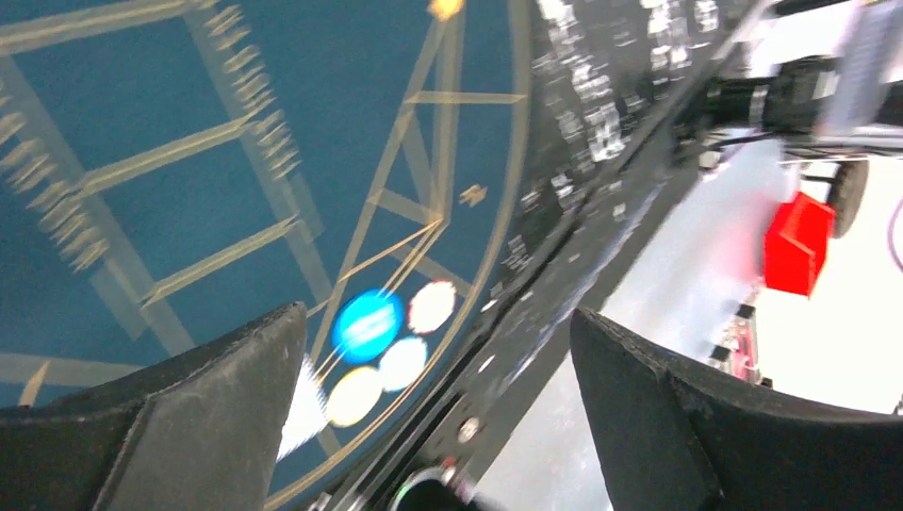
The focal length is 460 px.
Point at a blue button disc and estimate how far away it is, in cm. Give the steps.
Location: (366, 325)
Endpoints: (338, 354), (397, 295)
Size in pixels = √((397 - 338)² + (354 - 295)²) = 83 px
True size ≈ 6.1 cm
Distance = focal length × true size / size in pixels = 460 × 6.1 / 83 = 33.8 cm
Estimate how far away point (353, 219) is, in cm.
31.1
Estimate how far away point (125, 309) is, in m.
0.239
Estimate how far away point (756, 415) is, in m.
0.064
